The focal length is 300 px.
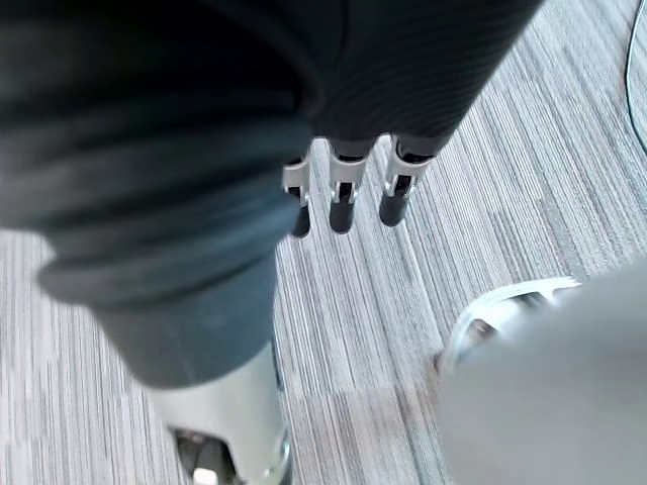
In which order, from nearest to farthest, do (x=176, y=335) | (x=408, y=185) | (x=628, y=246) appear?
(x=176, y=335)
(x=408, y=185)
(x=628, y=246)

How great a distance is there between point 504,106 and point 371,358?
0.508m

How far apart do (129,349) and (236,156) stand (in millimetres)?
45

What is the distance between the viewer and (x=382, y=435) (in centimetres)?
54.1

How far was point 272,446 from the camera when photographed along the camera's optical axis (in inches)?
3.42

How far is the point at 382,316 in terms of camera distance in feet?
1.853

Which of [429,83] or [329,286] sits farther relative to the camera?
[329,286]

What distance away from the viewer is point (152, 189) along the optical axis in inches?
2.05

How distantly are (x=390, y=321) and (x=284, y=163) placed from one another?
53.3 cm

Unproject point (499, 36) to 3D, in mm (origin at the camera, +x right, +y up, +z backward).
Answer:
(38, 46, -63)

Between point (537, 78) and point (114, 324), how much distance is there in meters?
0.704

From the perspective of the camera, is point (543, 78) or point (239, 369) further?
point (543, 78)

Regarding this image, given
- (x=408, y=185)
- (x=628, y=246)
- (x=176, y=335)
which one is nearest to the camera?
(x=176, y=335)

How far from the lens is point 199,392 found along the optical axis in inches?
2.70

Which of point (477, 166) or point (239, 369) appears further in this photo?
point (477, 166)

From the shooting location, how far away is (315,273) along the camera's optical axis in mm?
626

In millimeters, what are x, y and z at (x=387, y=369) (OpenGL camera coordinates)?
(129, -205, -551)

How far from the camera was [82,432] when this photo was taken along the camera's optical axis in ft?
2.861

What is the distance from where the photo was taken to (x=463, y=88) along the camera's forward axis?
76 millimetres

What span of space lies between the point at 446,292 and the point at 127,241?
545 millimetres

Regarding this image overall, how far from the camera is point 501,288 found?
0.501 meters

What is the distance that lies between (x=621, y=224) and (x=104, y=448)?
1.237m

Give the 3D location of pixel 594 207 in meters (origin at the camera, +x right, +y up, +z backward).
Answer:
(0.434, 0.075, -0.473)
